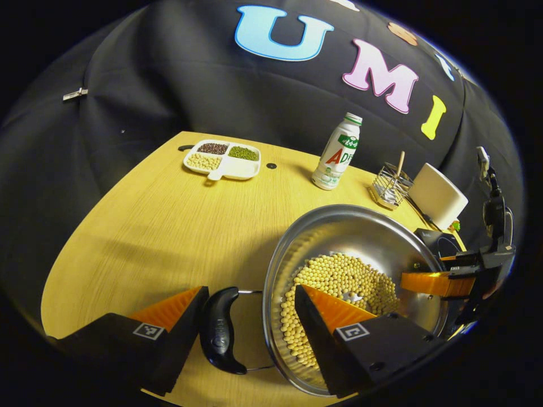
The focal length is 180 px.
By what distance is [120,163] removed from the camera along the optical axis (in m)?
0.480

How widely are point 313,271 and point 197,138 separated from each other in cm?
49.0

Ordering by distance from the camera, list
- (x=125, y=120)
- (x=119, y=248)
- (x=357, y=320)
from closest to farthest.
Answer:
(x=357, y=320)
(x=119, y=248)
(x=125, y=120)

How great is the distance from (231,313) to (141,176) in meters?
0.309

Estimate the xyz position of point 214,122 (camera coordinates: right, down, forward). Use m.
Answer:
(-0.179, -0.300, 0.513)

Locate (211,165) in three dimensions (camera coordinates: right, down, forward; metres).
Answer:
(-0.118, -0.086, 0.338)

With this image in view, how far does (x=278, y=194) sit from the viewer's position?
1.144 feet

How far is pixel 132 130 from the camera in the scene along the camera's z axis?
43.5cm

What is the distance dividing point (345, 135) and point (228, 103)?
0.383 meters

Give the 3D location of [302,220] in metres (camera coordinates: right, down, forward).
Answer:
(0.033, 0.021, 0.189)

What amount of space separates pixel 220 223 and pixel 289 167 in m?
0.278

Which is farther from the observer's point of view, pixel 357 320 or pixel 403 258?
pixel 403 258

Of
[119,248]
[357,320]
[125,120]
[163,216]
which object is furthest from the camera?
[125,120]

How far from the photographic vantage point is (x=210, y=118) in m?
0.502

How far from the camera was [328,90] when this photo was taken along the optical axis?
1.618ft

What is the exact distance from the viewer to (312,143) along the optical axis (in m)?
0.626

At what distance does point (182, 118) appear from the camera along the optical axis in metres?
0.473

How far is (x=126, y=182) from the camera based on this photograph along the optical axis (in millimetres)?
253

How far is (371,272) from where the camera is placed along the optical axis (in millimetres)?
231

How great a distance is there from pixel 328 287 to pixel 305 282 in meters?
0.035

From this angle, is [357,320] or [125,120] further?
[125,120]

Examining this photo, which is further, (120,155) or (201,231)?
(120,155)

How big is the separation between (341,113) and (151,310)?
0.741 m
